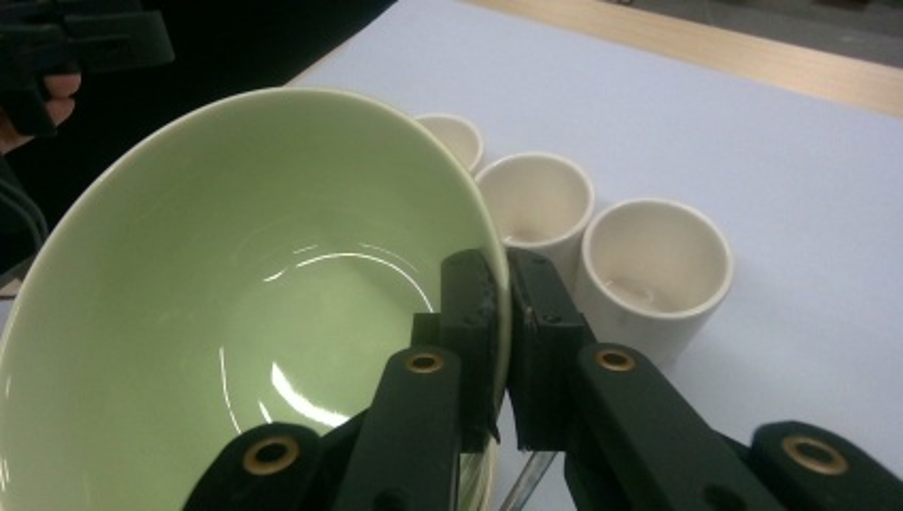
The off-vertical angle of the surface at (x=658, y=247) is 9°.
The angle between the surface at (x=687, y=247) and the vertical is 13°.
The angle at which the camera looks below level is 54°.
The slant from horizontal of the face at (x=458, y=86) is 0°.
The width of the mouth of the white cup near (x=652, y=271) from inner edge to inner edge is 2.2 in.
